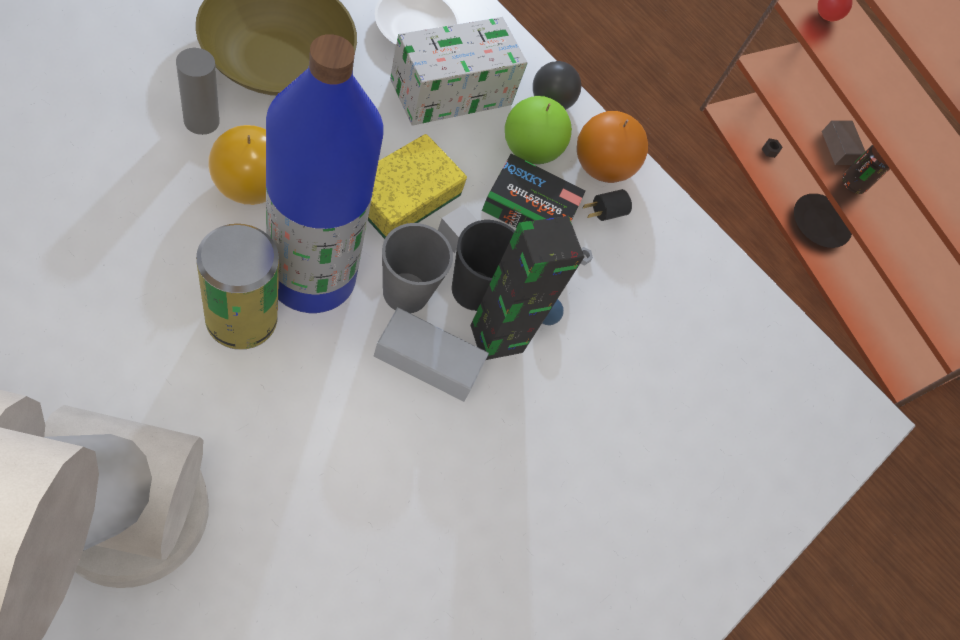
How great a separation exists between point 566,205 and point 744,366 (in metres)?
0.256

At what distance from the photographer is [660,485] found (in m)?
0.836

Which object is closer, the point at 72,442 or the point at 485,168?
the point at 72,442

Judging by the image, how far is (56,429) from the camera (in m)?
0.603

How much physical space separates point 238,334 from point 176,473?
191mm

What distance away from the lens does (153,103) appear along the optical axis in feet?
2.960

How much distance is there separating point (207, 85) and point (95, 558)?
448mm

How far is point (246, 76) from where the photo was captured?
3.074 feet

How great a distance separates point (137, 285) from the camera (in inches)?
31.88

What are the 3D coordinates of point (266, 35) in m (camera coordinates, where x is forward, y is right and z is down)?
(0.969, -0.240, -0.320)

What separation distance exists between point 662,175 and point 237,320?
528 millimetres

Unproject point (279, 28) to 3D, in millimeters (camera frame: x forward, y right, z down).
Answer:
(977, -227, -331)

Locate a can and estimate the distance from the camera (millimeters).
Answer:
[239,285], 699 millimeters

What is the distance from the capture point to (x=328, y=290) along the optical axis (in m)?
0.801

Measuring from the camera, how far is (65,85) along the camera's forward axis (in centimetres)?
88.9

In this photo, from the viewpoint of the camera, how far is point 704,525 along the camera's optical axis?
32.57 inches

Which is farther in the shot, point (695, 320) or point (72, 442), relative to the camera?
point (695, 320)

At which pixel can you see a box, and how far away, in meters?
[526,285], 0.716 meters

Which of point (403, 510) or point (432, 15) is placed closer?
point (403, 510)
